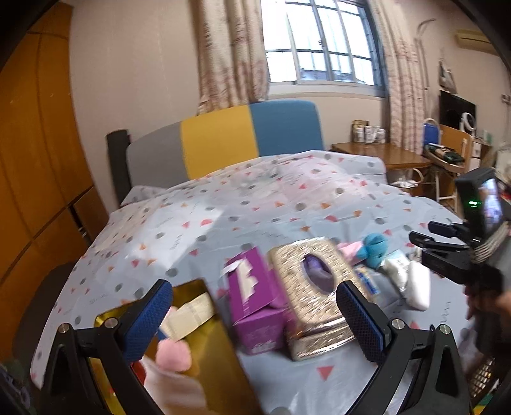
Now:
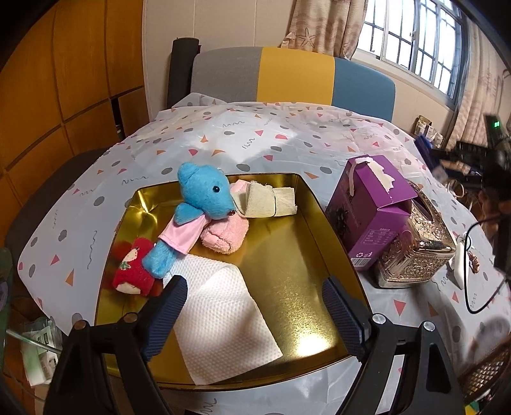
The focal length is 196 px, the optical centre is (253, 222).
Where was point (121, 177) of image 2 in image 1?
[88, 297]
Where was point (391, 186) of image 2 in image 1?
[252, 292]
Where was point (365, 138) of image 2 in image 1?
[292, 183]
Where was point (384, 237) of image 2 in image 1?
[268, 331]
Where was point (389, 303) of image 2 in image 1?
[310, 373]
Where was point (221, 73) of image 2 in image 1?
[152, 161]
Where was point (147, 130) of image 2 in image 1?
[103, 238]
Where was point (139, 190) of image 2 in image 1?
[97, 317]
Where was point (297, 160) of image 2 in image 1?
[219, 245]
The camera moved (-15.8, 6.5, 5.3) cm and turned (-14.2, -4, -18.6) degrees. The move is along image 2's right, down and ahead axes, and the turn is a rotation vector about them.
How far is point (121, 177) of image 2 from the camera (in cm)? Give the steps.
In image 1: (88, 297)
Lens distortion: too large to triangulate
Depth by eye ~ 39.1 cm
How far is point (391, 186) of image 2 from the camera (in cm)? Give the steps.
In image 1: (252, 292)
Lens distortion: too large to triangulate
Depth by eye ~ 17.6 cm
